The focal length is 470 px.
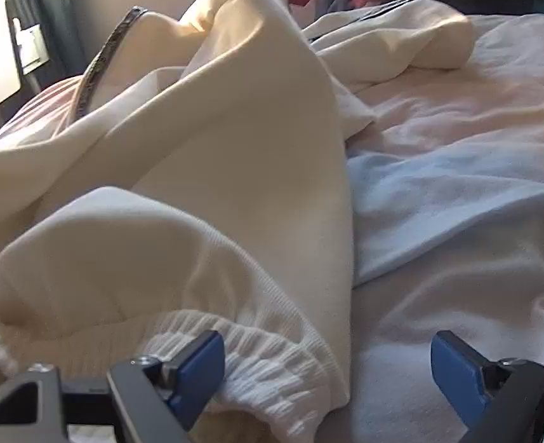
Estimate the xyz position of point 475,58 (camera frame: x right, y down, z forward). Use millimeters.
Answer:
(217, -179, 459)

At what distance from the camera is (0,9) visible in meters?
1.271

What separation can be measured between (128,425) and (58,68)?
2.044 metres

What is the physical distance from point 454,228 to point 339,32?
331 mm

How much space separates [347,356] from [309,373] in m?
0.045

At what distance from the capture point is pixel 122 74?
0.457 meters

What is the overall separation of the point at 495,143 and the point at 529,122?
48mm

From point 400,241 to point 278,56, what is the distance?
0.167m

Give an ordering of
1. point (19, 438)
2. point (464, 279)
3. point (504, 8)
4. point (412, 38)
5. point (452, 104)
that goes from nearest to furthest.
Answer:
point (19, 438) < point (464, 279) < point (452, 104) < point (412, 38) < point (504, 8)

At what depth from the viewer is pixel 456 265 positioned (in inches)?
8.46

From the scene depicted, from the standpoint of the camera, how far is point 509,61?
0.437 meters

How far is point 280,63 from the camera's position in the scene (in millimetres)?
324

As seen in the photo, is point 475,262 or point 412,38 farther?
point 412,38

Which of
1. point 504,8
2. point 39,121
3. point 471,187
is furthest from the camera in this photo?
point 504,8

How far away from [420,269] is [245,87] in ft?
0.583

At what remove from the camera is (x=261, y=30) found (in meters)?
0.324

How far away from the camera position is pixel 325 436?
0.168 meters

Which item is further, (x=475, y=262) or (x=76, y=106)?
(x=76, y=106)

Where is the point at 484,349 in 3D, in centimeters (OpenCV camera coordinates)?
(8.9, 5.4, 18.0)

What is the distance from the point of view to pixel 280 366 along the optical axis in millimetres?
147

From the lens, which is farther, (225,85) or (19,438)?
(225,85)

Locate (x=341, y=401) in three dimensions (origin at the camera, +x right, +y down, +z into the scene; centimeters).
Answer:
(2.5, 6.8, 16.9)

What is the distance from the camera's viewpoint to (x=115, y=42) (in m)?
0.469
